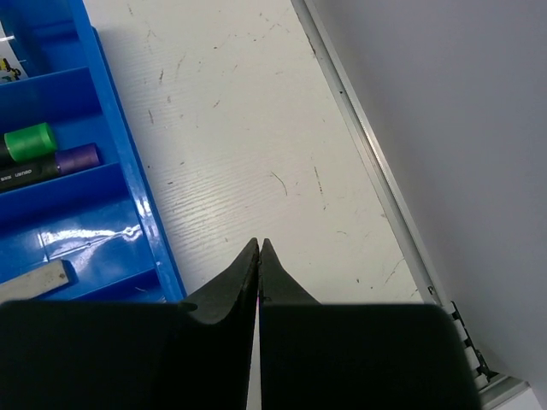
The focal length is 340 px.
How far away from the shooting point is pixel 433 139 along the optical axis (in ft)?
1.109

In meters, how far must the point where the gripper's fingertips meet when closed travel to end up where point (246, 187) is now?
0.176

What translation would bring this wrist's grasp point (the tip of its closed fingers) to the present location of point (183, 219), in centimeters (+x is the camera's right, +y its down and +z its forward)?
(-7.5, -0.8, 15.3)

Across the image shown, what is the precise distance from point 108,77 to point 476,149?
12.06 inches

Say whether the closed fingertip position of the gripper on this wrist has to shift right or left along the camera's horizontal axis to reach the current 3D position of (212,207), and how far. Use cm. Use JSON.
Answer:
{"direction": "left", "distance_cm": 5.0}

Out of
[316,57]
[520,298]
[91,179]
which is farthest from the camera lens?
[316,57]

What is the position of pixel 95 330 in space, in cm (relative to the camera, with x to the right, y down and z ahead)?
(-1.7, 1.2, 3.2)

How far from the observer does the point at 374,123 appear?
1.316 feet

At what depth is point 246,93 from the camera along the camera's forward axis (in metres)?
0.340

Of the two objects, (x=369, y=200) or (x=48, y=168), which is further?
(x=369, y=200)

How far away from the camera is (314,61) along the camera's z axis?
36.2 centimetres

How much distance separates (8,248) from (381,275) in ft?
1.070

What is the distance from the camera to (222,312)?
7.2 centimetres

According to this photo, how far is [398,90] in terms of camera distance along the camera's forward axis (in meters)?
0.357

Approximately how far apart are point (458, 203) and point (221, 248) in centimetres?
23.8

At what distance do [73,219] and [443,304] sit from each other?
368 mm

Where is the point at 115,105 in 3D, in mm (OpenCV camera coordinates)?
(-108, -72, 227)

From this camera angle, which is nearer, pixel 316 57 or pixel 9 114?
pixel 9 114

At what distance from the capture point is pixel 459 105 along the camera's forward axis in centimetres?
29.8

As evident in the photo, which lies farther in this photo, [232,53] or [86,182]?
[232,53]

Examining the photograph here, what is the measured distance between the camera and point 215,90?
13.19 inches

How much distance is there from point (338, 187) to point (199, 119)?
15.3 centimetres

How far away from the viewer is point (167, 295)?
0.685ft

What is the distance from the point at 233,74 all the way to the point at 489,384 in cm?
41.1

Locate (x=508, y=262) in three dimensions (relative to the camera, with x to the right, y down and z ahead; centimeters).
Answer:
(21.7, 4.8, 30.5)

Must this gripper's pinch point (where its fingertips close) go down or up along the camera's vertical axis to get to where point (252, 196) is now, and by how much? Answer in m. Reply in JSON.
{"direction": "up", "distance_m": 0.030}

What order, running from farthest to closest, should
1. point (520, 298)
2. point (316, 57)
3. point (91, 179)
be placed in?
point (316, 57), point (520, 298), point (91, 179)
